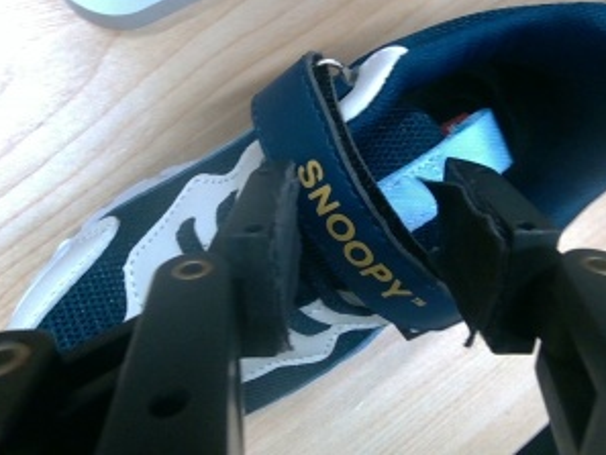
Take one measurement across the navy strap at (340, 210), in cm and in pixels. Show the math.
True span ≈ 2.0 cm
Edges: (302, 232), (379, 189)
Apparent span = √((379 − 302)² + (232 − 189)²) = 88 px
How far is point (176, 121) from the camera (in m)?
0.176
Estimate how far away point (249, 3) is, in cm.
18.4
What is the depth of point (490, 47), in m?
0.120
